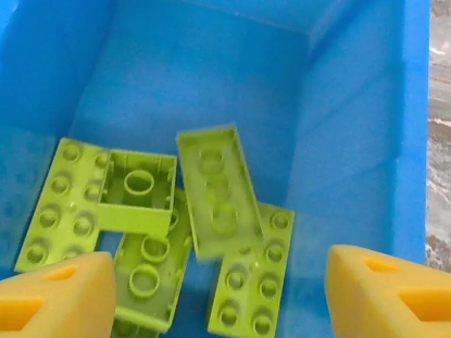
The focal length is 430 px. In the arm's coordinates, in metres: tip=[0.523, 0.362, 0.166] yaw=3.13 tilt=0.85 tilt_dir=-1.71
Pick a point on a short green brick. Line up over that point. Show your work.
Short green brick: pixel (243, 311)
Spot straight below the gripper: (185, 279)
Error right in the image ≈ 0.028 m
Error up in the image ≈ -0.015 m
Image right, in the arm's axes = (cos(yaw), sin(yaw)) = (cos(3.13), sin(3.13)) = (-1.000, 0.012)
Image up, in the arm's axes = (-sin(yaw), cos(yaw)) = (-0.012, -1.000)
Move = error right * image right + error up * image up = 0.028 * (-1.000, 0.012) + (-0.015) * (-0.012, -1.000) = (-0.028, 0.015) m
Target = tip + move = (0.523, 0.362) + (-0.028, 0.015) = (0.495, 0.377) m
Distance to move = sqrt((-0.028)^2 + 0.015^2) = 0.032 m
Lined up before the move (within 0.02 m)? 0.032 >= 0.02, so no
